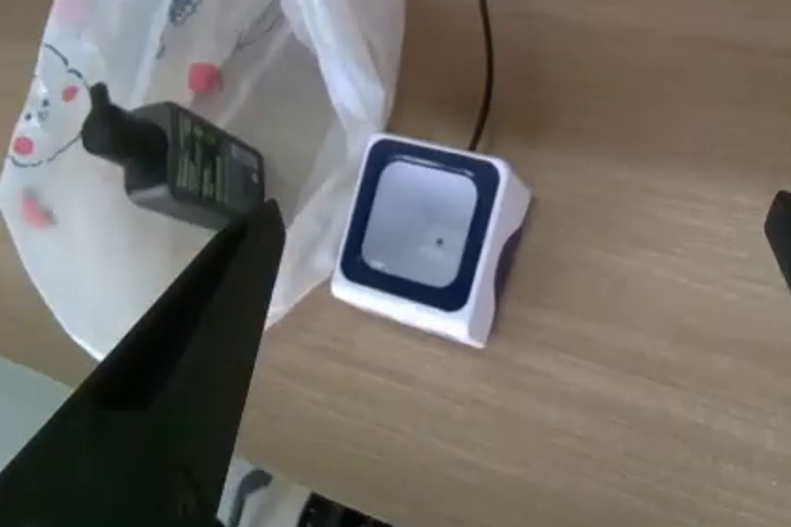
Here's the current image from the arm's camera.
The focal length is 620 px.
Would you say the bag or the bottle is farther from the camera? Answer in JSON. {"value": "bag"}
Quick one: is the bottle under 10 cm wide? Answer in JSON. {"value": true}
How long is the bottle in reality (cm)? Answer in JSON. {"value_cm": 13.0}
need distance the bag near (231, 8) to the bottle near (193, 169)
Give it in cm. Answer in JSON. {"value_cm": 16.4}
